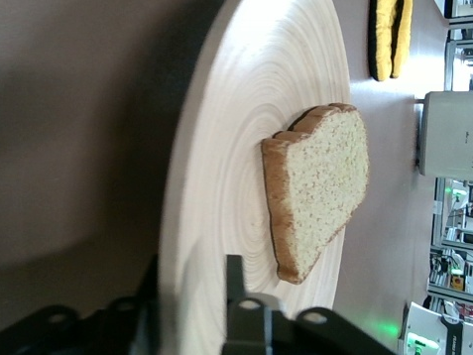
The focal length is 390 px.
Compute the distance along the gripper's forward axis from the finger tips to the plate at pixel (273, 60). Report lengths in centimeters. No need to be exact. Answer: 10 centimeters
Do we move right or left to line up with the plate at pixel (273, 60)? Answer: right
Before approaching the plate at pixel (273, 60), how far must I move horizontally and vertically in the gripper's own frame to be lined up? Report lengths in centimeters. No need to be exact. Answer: right: 4 centimeters, then up: 11 centimeters
